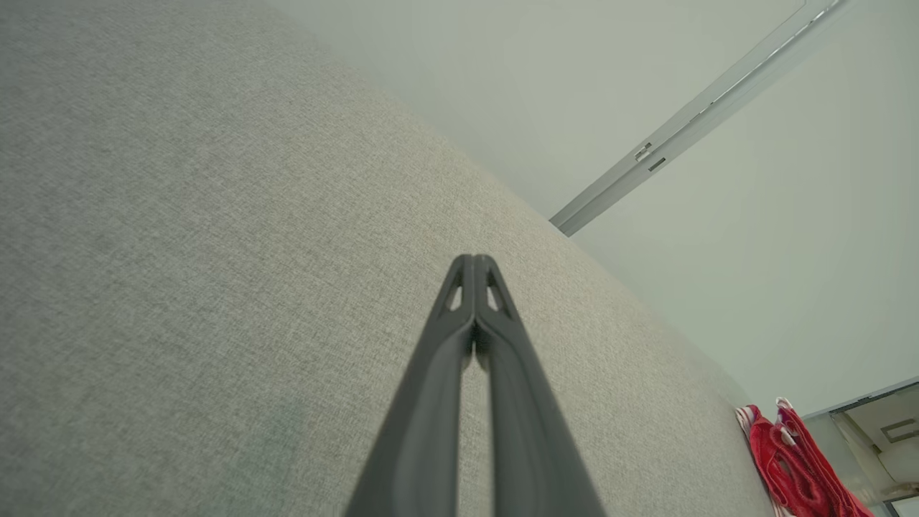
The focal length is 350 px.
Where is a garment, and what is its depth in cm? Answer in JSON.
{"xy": [797, 467], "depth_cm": 39.1}
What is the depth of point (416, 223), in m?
0.27
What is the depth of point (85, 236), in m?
0.14
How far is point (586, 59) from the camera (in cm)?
60.4
